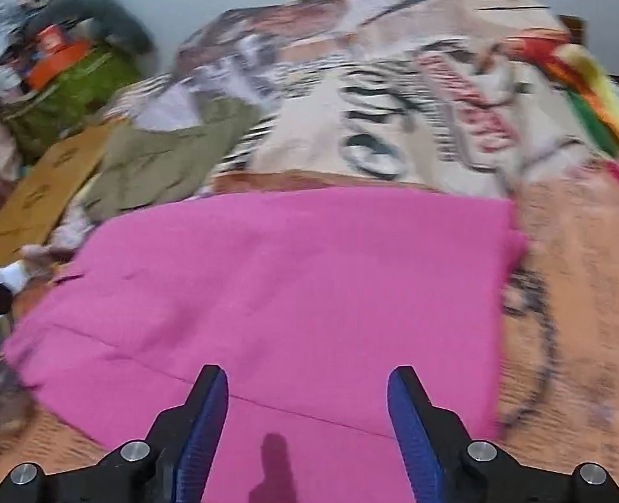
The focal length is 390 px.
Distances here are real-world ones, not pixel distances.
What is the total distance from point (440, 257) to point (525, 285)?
0.254 feet

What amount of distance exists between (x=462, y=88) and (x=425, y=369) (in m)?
0.348

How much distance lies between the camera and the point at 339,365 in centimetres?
18.0

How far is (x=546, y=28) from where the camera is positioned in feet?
1.304

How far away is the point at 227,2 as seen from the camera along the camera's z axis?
1.358 metres

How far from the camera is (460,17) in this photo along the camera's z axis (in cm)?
48.4

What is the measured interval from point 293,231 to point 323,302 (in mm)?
62

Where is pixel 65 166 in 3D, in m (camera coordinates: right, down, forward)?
(-0.568, -0.211, 0.772)

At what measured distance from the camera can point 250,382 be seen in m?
0.176

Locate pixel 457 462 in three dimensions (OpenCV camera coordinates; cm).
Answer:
(3.2, 4.5, 7.1)

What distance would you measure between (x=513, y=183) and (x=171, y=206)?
0.291 m

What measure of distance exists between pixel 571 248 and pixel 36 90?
181.3 centimetres

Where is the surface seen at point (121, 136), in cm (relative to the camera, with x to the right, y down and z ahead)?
(-30.7, -19.4, 57.3)

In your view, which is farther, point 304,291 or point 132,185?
point 132,185

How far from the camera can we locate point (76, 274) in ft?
0.877

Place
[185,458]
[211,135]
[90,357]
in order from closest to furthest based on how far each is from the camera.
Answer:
[185,458], [90,357], [211,135]

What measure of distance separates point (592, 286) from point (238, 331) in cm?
23.3

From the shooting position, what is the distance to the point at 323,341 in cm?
19.1

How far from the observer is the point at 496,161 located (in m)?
0.321

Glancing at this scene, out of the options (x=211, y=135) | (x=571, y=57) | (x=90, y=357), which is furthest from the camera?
(x=211, y=135)

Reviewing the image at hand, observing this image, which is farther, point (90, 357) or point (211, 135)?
point (211, 135)

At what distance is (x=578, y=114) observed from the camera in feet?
1.108
